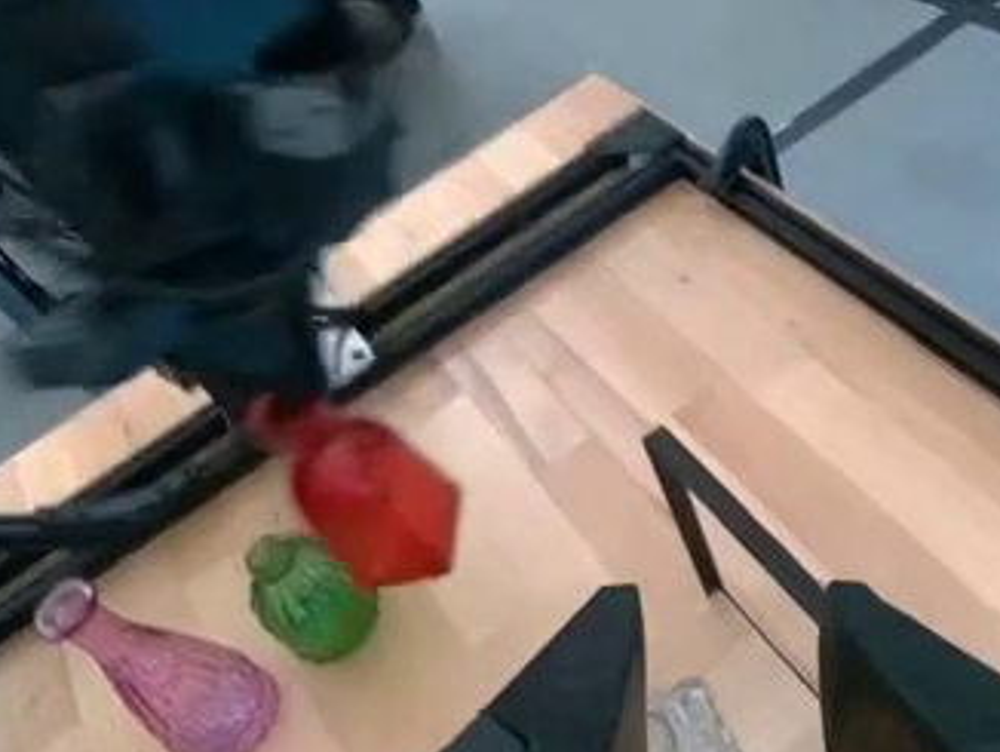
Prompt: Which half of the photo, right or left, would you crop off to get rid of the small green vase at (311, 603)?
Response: left

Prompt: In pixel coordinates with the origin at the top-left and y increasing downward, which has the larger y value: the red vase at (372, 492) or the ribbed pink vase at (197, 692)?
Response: the ribbed pink vase

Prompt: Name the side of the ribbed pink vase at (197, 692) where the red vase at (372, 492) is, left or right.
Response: right

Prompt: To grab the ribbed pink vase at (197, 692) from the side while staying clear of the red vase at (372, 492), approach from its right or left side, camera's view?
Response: left

